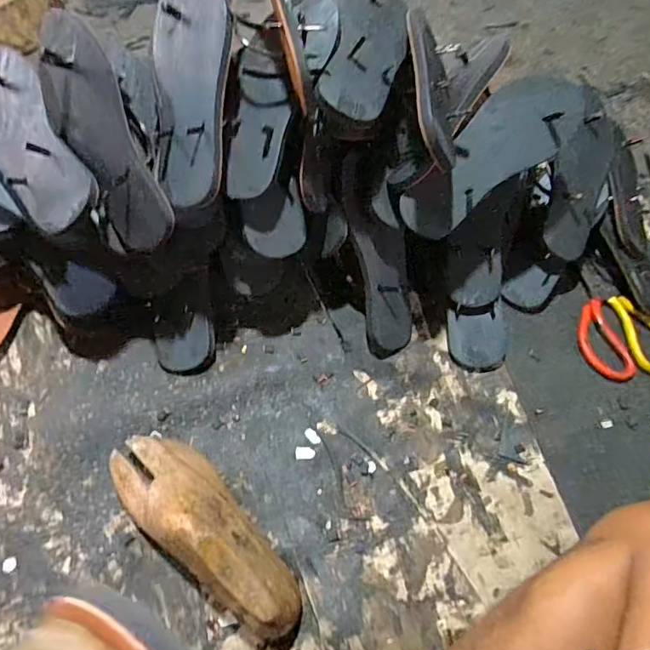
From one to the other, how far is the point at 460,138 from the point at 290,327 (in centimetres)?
31.1

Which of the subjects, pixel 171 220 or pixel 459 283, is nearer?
pixel 171 220

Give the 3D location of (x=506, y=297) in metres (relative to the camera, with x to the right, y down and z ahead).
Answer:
(0.240, -0.039, 0.646)

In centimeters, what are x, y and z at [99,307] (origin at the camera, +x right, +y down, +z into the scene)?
(-26.9, -2.5, 62.4)

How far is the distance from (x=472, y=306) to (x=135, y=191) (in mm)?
407

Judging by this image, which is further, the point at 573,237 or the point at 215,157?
the point at 573,237

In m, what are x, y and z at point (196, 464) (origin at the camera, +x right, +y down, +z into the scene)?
(-0.134, 0.144, 0.559)

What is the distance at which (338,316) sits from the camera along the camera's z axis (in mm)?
664

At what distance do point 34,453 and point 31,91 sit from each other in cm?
39.2

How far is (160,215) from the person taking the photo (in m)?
0.513

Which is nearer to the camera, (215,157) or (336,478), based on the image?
(215,157)

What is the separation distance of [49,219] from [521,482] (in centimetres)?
57.0

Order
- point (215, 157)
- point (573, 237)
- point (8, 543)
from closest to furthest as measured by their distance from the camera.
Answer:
point (215, 157), point (8, 543), point (573, 237)

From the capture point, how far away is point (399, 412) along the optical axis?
0.618 metres

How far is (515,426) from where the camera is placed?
597mm

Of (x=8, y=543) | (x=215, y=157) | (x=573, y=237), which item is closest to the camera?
(x=215, y=157)

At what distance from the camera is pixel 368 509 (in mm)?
563

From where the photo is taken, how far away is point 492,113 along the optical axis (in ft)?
1.747

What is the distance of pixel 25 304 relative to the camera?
2.168 ft

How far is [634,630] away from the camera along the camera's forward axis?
0.377 meters

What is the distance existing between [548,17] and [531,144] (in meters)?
0.711

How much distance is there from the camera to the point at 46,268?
597 mm

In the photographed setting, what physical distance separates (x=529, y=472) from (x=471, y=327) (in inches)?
7.10
